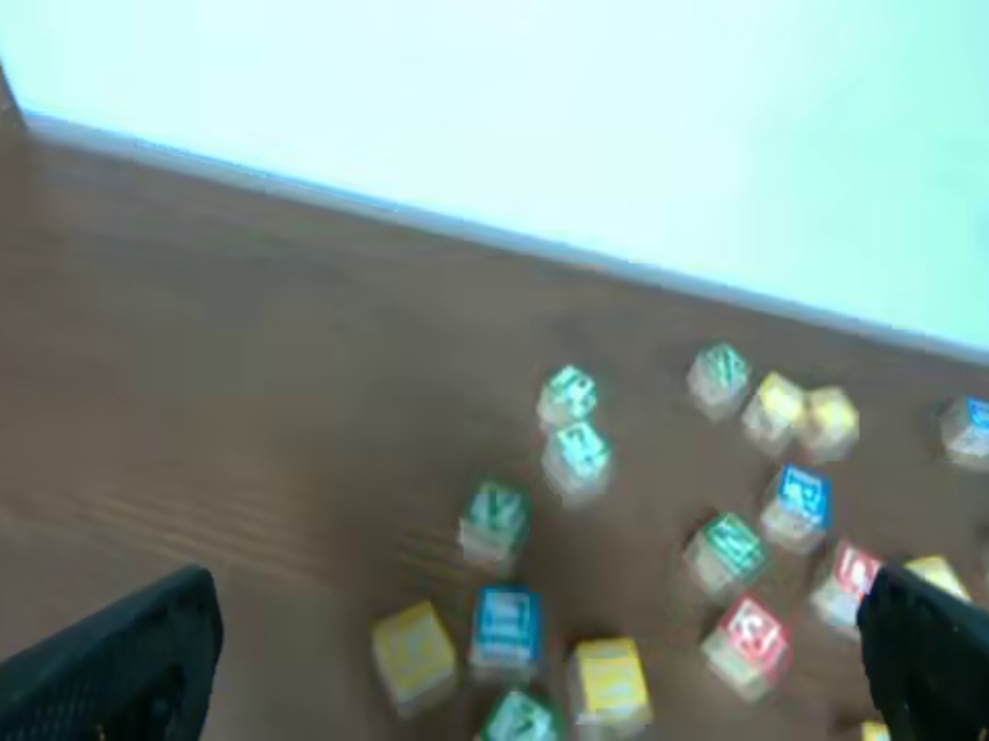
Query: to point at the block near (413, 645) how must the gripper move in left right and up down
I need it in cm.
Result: The alignment correction needed for the block near (413, 645) in the end effector's frame is 5.7 centimeters to the left and 18.4 centimeters down.
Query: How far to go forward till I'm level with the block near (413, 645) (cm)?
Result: Along the gripper's pointing direction, the block near (413, 645) lies ahead of the fingertips by 15.6 centimeters.
